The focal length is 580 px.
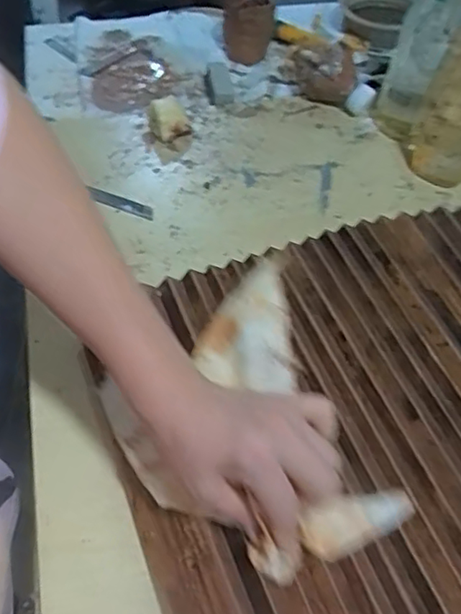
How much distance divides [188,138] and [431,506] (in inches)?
19.78

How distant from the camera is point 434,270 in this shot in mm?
531

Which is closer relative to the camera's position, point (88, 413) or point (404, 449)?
point (404, 449)

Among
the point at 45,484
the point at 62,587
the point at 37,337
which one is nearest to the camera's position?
the point at 62,587

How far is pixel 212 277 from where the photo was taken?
20.26 inches

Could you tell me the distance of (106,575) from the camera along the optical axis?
1.285 ft

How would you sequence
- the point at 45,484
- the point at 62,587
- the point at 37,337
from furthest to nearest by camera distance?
the point at 37,337 > the point at 45,484 > the point at 62,587

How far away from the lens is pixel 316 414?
374mm

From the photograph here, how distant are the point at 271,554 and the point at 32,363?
281 millimetres

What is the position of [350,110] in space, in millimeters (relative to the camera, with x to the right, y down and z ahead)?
(140, -230, 759)

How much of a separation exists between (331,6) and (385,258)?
21.12 inches

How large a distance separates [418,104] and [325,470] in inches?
21.79

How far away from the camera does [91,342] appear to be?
0.355 meters

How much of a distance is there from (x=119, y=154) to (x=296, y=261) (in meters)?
0.298

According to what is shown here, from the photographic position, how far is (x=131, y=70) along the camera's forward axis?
0.833 m

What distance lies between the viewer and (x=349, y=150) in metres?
0.720

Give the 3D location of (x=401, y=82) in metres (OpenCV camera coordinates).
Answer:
(0.198, -0.258, 0.758)

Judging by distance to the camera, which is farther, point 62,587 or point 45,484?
point 45,484

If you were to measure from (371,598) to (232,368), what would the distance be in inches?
7.23

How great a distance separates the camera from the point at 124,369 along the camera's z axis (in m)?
0.351

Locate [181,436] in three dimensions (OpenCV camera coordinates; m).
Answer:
(-0.030, 0.080, 0.339)

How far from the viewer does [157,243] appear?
0.610m
